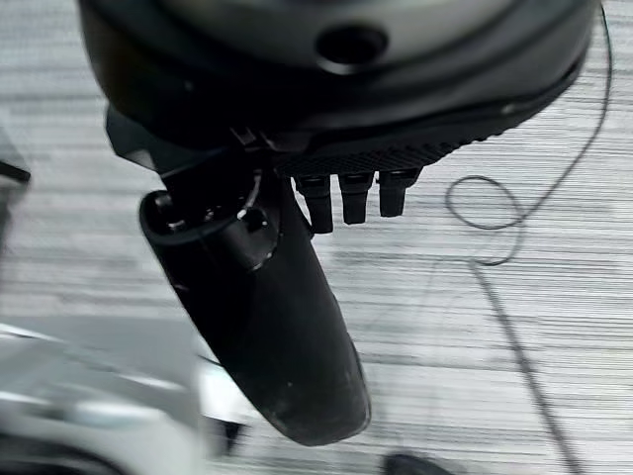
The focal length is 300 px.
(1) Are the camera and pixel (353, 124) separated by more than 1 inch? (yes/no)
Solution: Yes
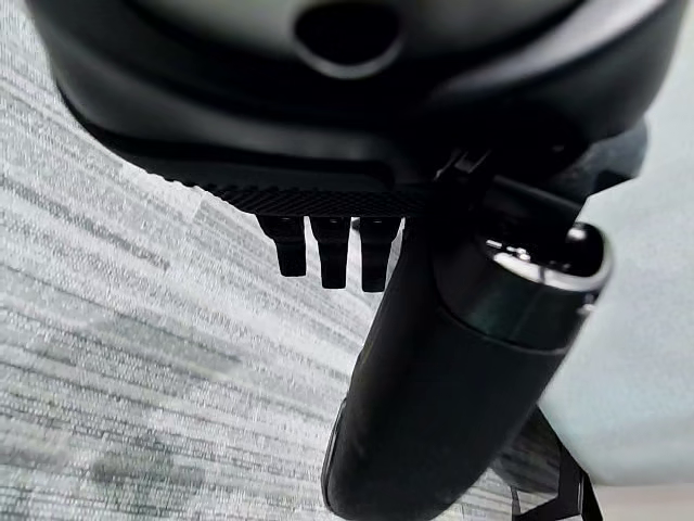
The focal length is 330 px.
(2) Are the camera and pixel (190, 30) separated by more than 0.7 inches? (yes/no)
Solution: Yes
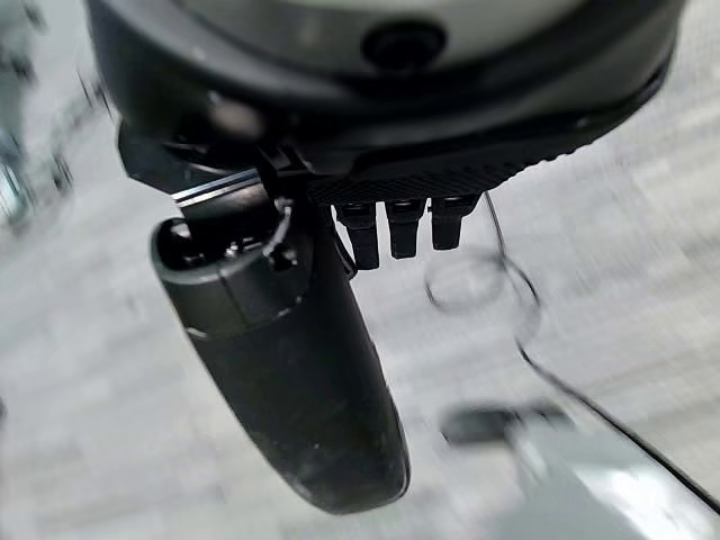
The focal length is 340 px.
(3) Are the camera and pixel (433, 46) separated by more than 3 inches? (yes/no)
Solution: No
